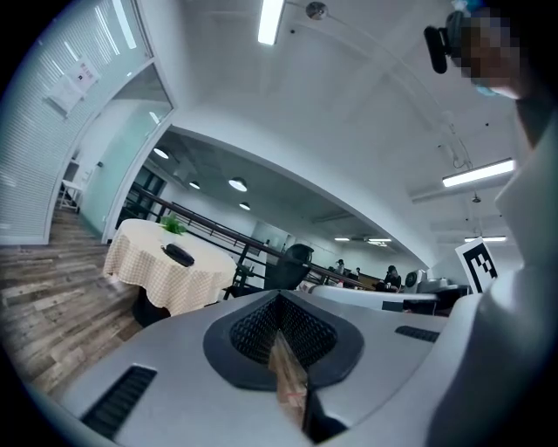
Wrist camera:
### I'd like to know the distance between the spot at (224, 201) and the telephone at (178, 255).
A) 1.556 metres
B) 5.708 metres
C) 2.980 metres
B)

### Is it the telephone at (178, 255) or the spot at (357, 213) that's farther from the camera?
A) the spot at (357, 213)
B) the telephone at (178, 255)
A)

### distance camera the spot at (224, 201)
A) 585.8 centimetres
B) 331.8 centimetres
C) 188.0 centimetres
A)

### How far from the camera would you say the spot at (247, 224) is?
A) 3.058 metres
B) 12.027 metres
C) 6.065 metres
C)

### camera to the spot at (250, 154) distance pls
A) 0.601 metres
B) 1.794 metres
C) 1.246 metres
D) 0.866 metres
B)

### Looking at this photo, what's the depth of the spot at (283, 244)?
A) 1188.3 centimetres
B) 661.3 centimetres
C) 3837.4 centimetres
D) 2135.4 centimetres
B)

